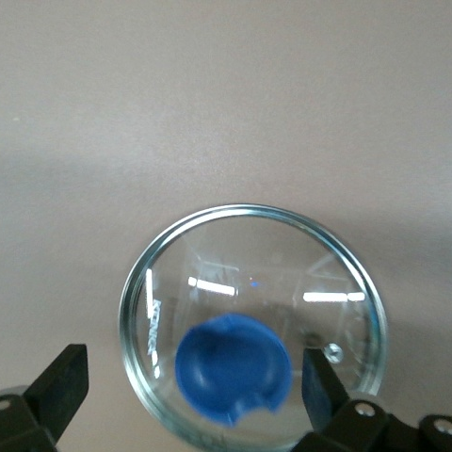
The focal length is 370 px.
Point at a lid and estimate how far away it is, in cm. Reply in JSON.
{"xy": [241, 286], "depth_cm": 24.1}
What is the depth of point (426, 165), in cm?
21.5
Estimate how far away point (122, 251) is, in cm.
25.4
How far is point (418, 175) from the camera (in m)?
0.22
